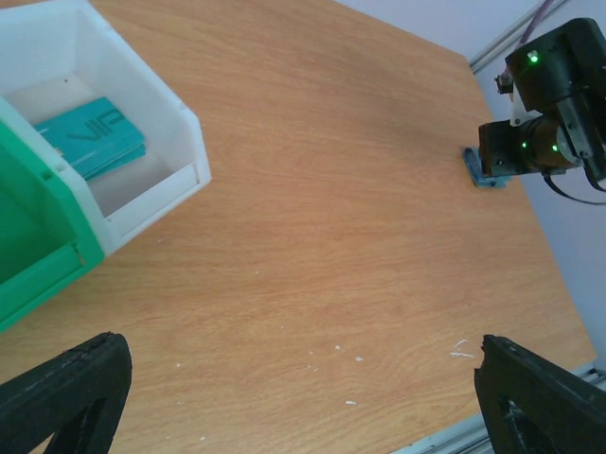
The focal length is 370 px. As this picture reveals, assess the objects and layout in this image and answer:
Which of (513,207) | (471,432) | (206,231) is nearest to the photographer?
(206,231)

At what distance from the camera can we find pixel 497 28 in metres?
0.835

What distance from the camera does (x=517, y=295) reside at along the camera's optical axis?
1.976 ft

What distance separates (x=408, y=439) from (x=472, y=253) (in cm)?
30.8

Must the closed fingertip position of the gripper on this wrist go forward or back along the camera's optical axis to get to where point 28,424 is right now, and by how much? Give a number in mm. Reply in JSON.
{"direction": "back", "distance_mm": 34}

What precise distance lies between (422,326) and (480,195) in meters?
0.317

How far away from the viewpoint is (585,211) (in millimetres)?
712

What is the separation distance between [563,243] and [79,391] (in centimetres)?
88.0

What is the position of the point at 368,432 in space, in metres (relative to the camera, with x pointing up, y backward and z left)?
(-0.212, -0.373, -0.070)

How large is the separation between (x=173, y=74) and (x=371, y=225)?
0.995 feet

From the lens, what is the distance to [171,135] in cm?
33.5

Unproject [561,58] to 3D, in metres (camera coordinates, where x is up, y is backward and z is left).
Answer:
(0.143, -0.316, -0.225)

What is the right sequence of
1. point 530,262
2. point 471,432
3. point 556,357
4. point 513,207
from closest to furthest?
point 471,432, point 556,357, point 530,262, point 513,207

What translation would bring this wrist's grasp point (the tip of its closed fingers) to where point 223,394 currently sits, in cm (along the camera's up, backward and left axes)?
(-11.3, -22.2, 6.6)

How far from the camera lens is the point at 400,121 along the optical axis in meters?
0.626

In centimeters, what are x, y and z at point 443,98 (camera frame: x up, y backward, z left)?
(25.3, -74.3, -28.9)

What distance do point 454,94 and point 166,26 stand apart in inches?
23.12

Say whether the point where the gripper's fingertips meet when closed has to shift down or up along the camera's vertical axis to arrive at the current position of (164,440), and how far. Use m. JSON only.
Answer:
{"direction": "down", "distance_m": 0.132}

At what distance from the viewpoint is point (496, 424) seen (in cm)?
8.4

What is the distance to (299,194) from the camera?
44.8 centimetres

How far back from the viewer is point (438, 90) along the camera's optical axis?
746mm

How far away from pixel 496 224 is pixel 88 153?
63.2 cm

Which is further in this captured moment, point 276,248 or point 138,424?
point 276,248

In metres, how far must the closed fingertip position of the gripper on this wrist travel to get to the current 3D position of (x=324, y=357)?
0.304

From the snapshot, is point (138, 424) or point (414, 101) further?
point (414, 101)

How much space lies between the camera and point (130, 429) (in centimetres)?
27.4

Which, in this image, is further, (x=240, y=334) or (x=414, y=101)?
(x=414, y=101)
